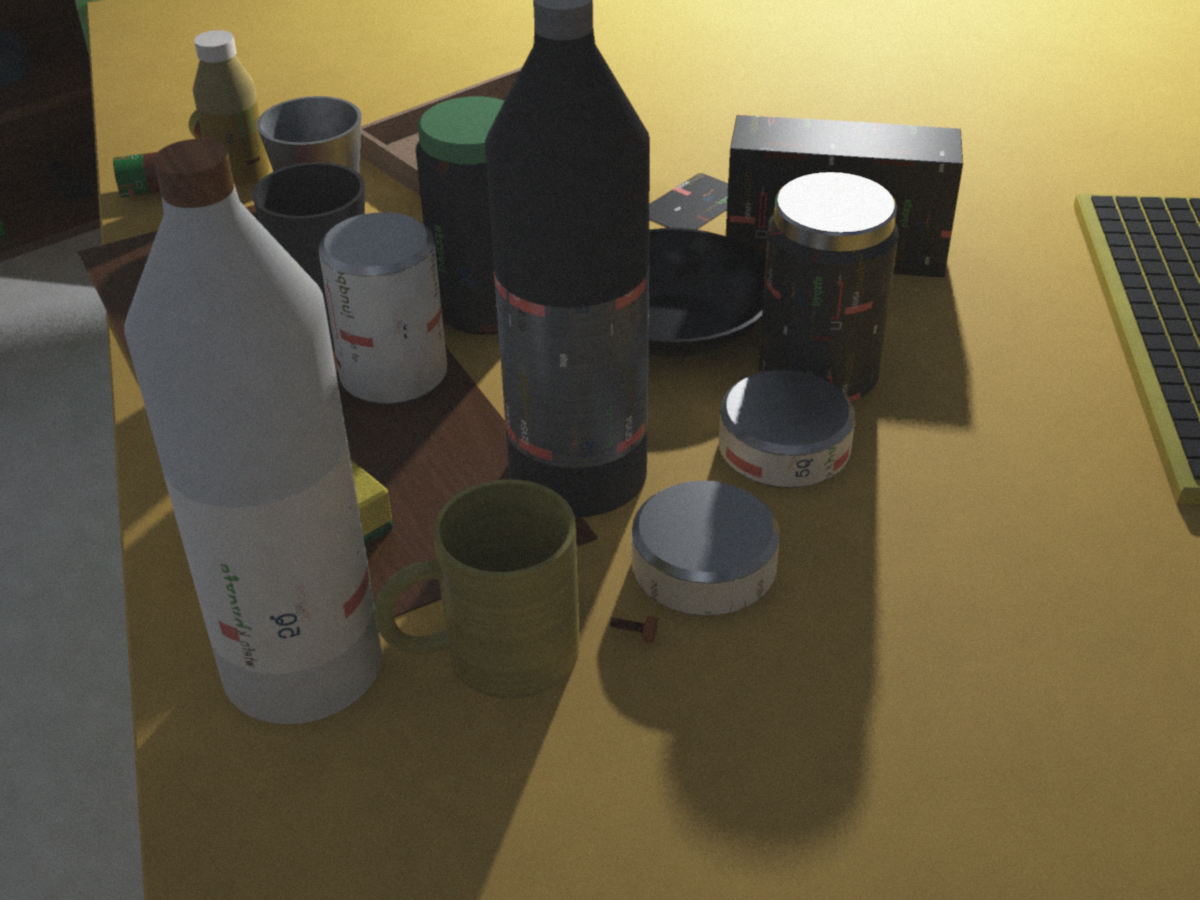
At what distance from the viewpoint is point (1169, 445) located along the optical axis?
2.961 feet

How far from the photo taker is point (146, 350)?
61.4 cm

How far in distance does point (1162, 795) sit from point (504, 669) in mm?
339

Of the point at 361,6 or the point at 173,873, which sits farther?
the point at 361,6

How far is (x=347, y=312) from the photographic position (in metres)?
0.918

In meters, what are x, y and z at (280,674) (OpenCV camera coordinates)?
(-0.163, 0.115, 0.732)

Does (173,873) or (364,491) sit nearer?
(173,873)

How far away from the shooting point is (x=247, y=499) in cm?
65.5

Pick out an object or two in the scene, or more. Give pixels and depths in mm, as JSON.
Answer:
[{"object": "bottle", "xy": [229, 109], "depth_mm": 1127}]

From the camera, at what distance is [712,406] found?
3.156 ft

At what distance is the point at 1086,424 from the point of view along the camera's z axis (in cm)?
94.2

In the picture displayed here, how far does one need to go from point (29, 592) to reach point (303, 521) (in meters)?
1.168

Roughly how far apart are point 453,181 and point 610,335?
0.213 meters

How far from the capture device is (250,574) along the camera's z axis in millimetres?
685

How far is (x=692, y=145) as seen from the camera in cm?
124.2

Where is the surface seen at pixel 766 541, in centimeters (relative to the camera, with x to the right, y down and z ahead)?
(9.4, 5.2, 81.0)

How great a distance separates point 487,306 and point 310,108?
0.274m

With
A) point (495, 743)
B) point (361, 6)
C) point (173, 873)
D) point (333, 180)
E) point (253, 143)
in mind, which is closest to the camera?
point (173, 873)
